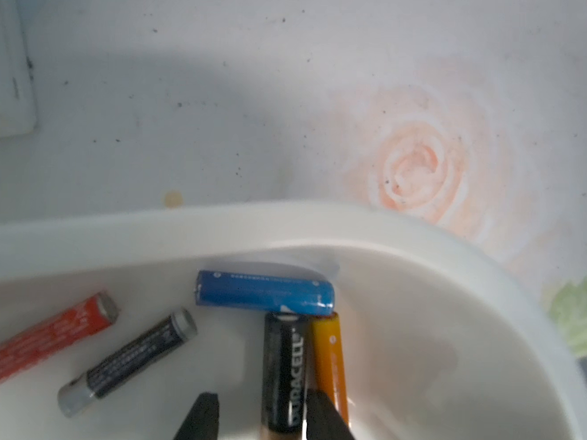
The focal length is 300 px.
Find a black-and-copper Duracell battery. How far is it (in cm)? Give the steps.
Location: (284, 362)
Edge pixels: (262, 393), (304, 395)
Span in pixels = √((304 - 262)² + (395 - 393)²) = 42 px
Actual span ≈ 1.2 cm
Distance = focal length × actual span / span in pixels = 300 × 1.2 / 42 = 8.6 cm
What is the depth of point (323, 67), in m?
0.100
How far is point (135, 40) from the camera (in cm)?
9.0
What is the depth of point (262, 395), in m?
0.091
